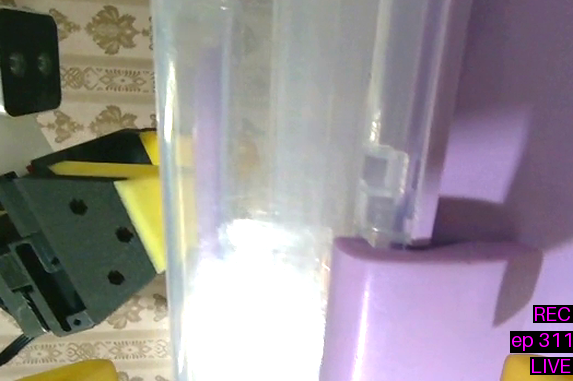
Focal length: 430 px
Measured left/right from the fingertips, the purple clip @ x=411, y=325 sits 2.3 cm to the right.
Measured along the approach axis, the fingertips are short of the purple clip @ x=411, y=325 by 0.7 cm.
